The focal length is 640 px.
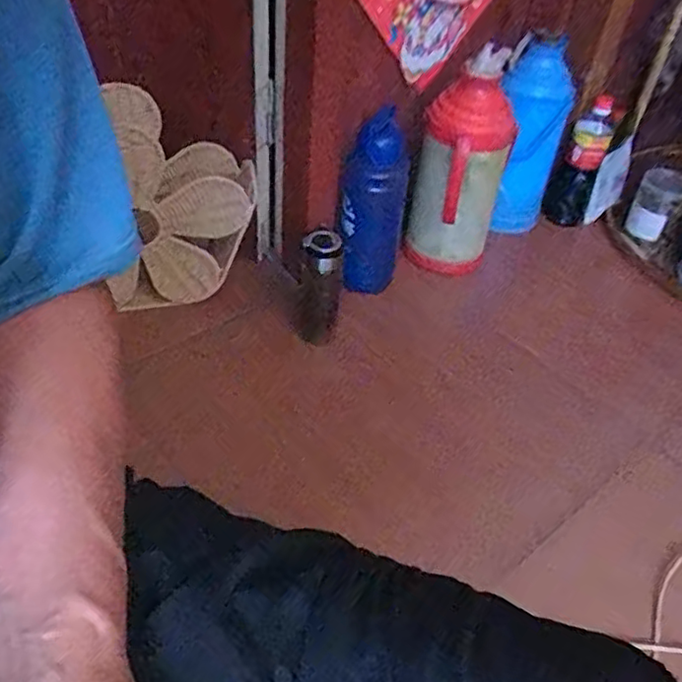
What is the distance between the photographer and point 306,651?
29.1 centimetres

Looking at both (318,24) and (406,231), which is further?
(406,231)

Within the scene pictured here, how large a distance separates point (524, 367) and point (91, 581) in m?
0.956

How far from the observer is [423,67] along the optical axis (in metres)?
1.006

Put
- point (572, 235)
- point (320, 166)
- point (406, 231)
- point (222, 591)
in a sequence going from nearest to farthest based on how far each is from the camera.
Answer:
point (222, 591)
point (320, 166)
point (406, 231)
point (572, 235)

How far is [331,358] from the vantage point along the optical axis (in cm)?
111.2

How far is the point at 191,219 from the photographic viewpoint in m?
1.017

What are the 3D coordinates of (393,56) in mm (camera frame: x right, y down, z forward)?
(79, -428, 965)

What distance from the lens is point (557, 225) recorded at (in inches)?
51.98

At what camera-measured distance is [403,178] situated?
0.976m

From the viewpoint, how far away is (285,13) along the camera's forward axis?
2.854 ft

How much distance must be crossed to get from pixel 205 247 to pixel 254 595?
79.5 centimetres

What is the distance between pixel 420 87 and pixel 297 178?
25.9cm

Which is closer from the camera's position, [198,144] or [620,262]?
[198,144]

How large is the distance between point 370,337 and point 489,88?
43.7cm

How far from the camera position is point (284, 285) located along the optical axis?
1130mm

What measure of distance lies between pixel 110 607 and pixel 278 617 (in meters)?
0.076

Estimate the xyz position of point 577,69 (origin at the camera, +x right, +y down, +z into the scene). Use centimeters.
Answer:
(38.1, -43.9, 103.7)

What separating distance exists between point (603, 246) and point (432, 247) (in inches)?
13.83

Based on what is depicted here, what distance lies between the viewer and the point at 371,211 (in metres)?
1.011

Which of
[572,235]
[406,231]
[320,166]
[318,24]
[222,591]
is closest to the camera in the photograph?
[222,591]

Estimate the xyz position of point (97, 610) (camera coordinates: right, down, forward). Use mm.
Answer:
(-106, 117, 278)
